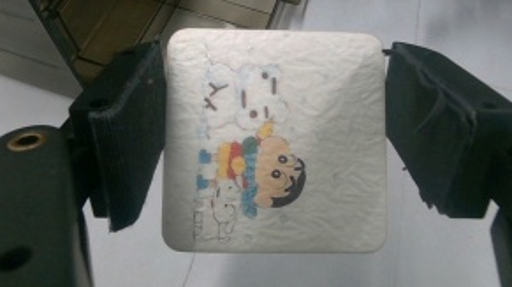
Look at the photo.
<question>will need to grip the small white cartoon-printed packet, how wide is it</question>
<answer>roughly 5.1 centimetres</answer>
